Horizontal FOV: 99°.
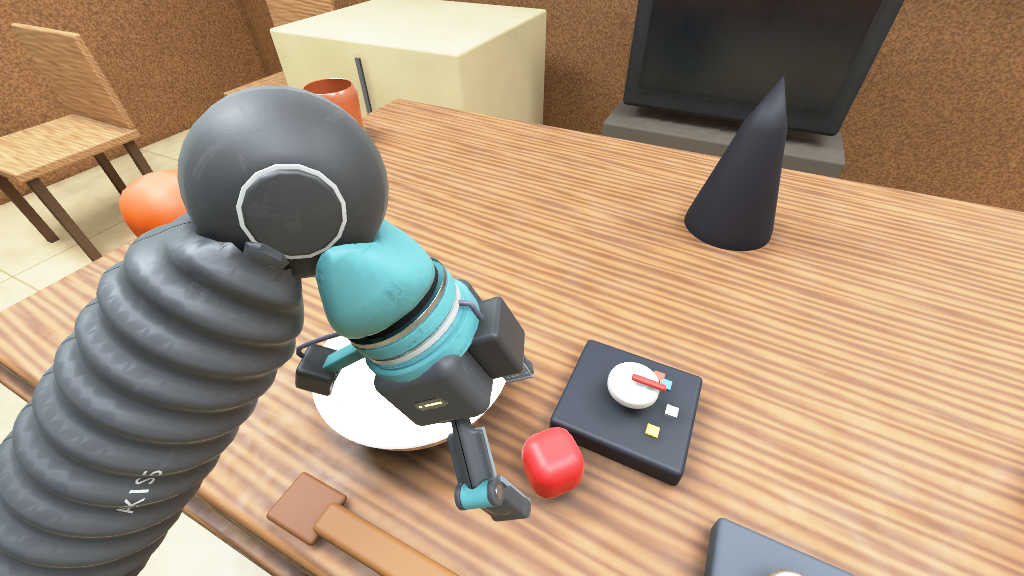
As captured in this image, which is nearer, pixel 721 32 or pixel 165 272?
pixel 165 272

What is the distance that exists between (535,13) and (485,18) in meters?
0.230

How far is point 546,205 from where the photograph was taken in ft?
2.737

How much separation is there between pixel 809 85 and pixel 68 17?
352.7 cm

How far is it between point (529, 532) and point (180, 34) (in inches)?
144.30

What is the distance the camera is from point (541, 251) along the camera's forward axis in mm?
731

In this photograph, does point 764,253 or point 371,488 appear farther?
point 764,253

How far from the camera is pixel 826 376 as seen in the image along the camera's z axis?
1.773 feet

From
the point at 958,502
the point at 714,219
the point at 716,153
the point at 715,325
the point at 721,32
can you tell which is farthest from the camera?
the point at 716,153

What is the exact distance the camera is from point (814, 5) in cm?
140.3

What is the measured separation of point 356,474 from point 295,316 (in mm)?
327

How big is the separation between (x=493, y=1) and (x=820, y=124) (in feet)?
5.476

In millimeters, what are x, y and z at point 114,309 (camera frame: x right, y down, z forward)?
(-148, 8, 164)

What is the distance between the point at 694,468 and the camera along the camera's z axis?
458mm

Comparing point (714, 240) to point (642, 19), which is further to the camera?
point (642, 19)

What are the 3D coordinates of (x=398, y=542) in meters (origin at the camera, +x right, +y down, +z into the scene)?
(-0.103, 0.230, 0.398)

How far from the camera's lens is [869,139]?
195.3 cm

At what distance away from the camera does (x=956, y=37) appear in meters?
1.645

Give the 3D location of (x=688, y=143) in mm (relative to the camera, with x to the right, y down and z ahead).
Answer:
(706, -578, 1764)

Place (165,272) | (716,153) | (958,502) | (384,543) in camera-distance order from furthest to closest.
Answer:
(716,153) > (958,502) > (384,543) > (165,272)

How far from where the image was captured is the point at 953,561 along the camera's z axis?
393 mm

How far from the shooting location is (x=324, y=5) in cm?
211.1

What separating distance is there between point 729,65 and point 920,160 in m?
1.067
